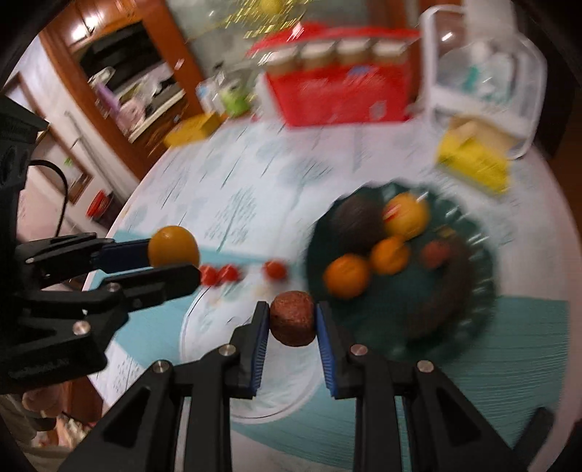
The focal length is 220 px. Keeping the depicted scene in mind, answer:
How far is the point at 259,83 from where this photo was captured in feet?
1.406

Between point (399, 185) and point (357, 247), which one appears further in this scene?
point (399, 185)

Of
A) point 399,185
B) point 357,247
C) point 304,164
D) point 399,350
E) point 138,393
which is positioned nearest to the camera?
point 138,393

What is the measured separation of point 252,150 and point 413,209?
1.160ft

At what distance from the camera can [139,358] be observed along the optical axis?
25.9 cm

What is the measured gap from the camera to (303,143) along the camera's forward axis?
406mm

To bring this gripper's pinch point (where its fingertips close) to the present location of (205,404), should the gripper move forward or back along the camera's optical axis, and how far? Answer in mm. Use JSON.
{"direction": "back", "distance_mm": 86}

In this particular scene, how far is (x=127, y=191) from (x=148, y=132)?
47.3cm

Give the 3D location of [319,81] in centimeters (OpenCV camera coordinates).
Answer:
(5.1, -30.6, 31.7)

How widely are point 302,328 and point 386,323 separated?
14.4 cm

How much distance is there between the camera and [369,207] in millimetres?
226

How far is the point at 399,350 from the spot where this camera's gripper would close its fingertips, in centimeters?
13.1

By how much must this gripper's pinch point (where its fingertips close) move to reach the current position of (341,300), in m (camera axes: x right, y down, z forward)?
(0.051, 0.017, 0.096)

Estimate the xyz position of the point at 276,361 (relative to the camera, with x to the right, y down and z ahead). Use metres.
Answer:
(-0.016, 0.122, 0.222)

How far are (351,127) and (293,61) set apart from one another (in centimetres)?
18.4

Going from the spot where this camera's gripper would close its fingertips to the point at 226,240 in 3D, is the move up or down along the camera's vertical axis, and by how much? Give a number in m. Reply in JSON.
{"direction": "up", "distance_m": 0.050}

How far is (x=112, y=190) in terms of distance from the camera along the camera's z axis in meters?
1.110

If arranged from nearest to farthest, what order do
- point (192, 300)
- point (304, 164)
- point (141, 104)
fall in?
point (192, 300)
point (304, 164)
point (141, 104)

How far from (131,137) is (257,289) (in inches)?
54.05

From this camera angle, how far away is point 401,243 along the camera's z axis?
0.208 meters

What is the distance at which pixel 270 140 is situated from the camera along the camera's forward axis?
444mm

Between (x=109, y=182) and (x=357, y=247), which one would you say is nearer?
(x=357, y=247)

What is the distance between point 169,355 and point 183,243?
0.812 feet

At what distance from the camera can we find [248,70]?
1.386ft

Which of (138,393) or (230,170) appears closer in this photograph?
(138,393)

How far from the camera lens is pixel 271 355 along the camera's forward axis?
22.6 centimetres

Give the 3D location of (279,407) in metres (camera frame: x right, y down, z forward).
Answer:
(-0.013, 0.168, 0.194)
